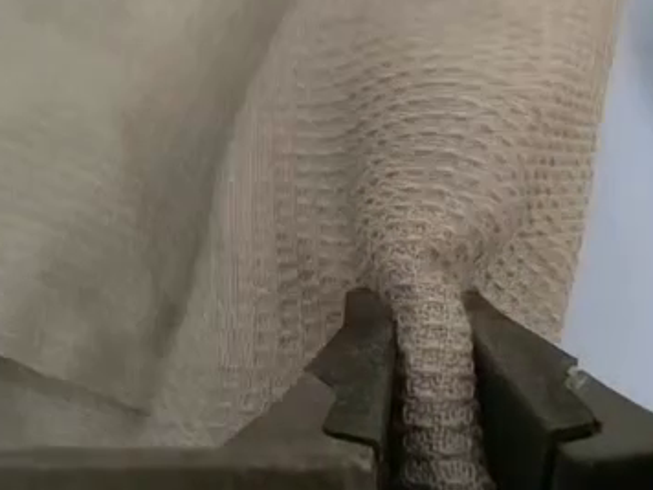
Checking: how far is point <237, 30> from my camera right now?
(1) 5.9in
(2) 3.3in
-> 1
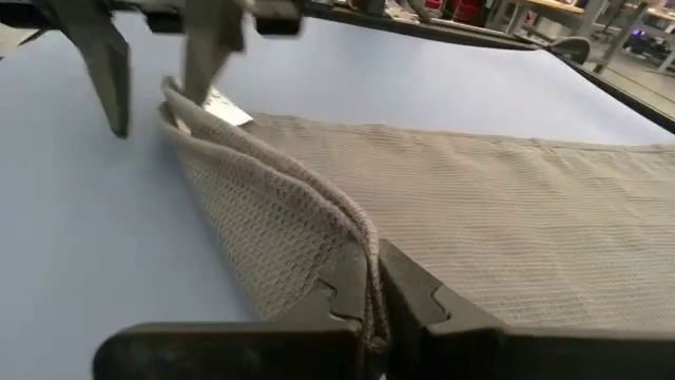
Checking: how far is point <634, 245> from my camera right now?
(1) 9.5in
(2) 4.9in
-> 1
